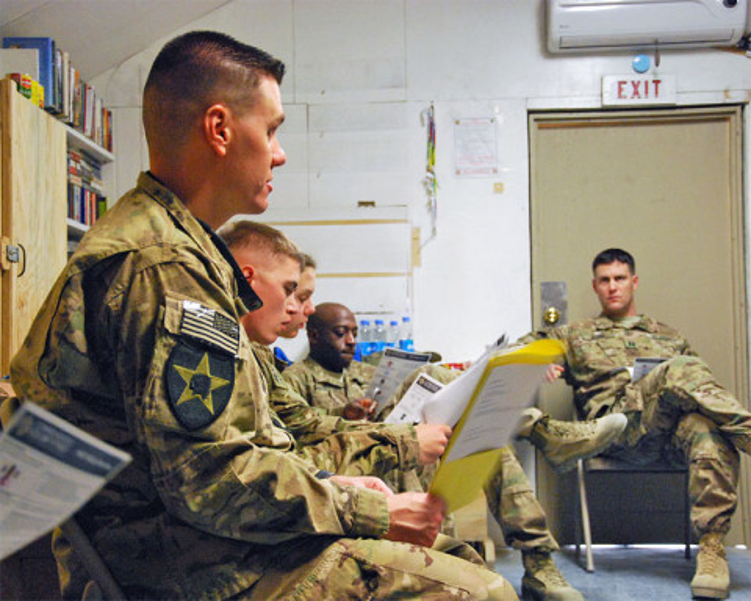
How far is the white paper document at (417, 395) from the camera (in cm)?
215.8
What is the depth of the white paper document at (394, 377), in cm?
275.2
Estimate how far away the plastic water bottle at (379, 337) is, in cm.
397.3
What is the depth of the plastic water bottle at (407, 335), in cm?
397.9
